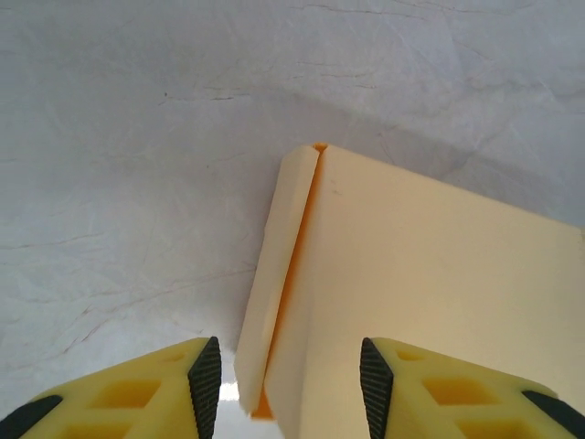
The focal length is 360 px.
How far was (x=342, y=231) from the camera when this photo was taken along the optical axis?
0.413 ft

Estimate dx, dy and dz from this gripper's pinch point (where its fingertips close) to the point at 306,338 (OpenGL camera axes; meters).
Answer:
(0.005, -0.003, -0.024)

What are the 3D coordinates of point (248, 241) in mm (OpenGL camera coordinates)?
(-18, -10, -170)

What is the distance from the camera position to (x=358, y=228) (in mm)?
128

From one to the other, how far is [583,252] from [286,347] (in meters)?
0.151

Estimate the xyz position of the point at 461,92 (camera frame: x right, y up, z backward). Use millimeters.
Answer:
(95, 70, -195)

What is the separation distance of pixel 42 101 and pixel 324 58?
0.123 m

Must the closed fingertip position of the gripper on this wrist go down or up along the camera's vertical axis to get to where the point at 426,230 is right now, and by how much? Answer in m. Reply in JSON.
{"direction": "up", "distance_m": 0.032}

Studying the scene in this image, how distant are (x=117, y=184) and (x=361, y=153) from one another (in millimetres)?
115

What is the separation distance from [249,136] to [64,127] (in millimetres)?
77

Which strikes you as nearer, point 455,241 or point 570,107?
point 455,241

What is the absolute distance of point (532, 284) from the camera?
155 millimetres

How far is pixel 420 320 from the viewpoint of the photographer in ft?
0.434

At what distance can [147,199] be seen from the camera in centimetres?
15.6

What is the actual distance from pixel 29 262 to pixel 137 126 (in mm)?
71

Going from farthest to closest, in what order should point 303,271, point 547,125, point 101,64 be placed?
point 547,125 > point 101,64 > point 303,271

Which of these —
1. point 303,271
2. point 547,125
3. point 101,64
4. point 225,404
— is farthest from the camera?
point 547,125

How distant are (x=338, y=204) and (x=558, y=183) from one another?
0.177m

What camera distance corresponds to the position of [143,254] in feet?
0.518

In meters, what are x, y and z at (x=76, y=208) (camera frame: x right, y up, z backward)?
(-0.088, 0.005, -0.149)

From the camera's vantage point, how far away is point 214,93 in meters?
0.160

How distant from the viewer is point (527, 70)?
206mm

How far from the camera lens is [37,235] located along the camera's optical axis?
146 mm

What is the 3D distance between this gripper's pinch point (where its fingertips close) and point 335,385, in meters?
0.035

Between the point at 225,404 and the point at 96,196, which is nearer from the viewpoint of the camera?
the point at 96,196

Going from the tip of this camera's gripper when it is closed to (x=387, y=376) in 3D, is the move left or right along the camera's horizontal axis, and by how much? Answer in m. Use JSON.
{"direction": "right", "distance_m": 0.019}
